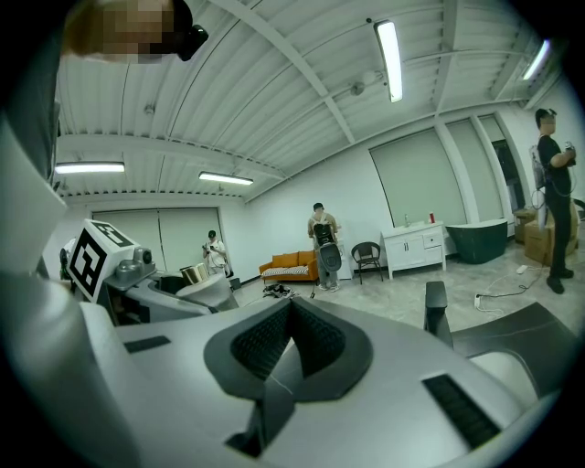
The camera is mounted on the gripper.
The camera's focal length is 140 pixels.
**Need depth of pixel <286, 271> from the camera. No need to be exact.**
Approximately 3.15 metres.

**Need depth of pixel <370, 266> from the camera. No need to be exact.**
Approximately 2.64 metres.

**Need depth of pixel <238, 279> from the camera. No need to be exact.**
Approximately 3.72 metres.

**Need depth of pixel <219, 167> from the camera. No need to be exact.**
Approximately 2.62 metres.

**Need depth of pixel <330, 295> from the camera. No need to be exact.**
Approximately 2.17 metres.

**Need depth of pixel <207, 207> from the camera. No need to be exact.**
Approximately 3.78 metres.

